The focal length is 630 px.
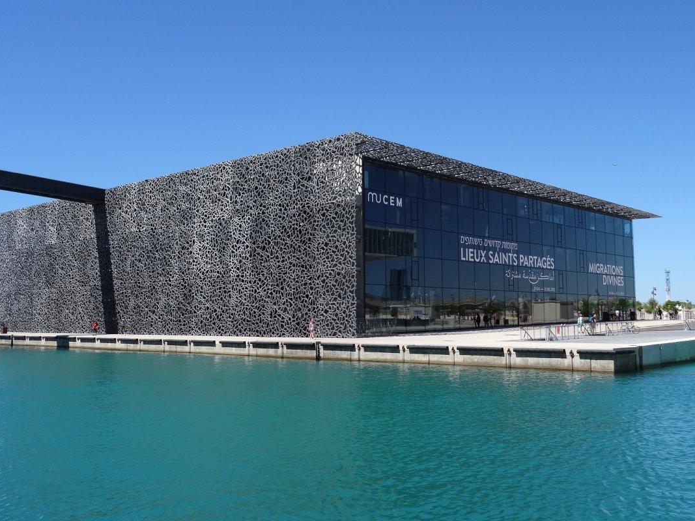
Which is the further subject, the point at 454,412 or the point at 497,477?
the point at 454,412

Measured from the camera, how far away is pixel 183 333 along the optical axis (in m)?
45.4

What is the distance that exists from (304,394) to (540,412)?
743cm

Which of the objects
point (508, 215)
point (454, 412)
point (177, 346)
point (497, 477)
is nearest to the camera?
point (497, 477)

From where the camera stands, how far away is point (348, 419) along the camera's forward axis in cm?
1617

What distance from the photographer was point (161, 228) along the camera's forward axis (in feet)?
155

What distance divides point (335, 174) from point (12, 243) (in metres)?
41.6

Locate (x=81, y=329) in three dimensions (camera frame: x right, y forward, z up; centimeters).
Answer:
(-2303, 5387, -594)

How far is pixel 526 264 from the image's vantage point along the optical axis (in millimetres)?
49735

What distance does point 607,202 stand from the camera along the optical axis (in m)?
54.6

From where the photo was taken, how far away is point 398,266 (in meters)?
38.8

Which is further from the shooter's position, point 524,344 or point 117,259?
point 117,259

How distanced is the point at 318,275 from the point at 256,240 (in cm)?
592

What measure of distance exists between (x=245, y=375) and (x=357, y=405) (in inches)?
352

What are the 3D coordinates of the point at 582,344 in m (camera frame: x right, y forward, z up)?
(9.47, 25.47, -3.40)

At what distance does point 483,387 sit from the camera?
68.4 ft

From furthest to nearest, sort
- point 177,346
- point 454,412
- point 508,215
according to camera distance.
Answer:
1. point 508,215
2. point 177,346
3. point 454,412

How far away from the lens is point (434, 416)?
16.3 meters

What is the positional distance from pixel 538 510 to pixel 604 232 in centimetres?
5512

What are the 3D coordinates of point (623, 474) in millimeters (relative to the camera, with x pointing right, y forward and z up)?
(4874, 11177, -3778)

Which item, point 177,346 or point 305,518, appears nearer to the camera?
point 305,518

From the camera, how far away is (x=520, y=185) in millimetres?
47118

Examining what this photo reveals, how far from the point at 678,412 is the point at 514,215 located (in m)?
34.1
